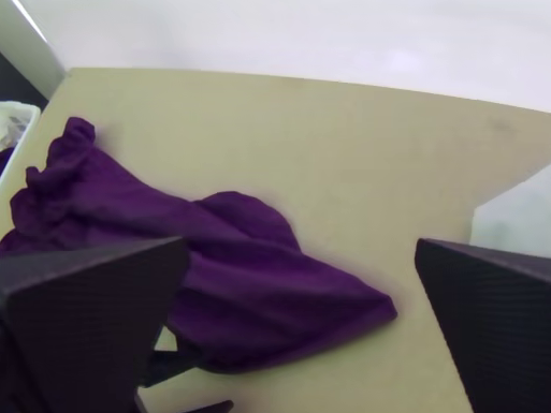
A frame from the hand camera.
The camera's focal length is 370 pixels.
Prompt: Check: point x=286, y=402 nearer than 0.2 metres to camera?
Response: no

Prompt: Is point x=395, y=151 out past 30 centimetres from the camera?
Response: yes

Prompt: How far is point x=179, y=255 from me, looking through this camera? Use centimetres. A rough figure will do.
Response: 10 centimetres.

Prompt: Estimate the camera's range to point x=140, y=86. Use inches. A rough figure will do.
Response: Its depth is about 25 inches.

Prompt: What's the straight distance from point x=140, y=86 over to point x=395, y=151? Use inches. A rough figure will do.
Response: About 19 inches.

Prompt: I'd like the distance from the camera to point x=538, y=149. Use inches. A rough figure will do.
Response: Point x=538, y=149 sits about 15 inches away.

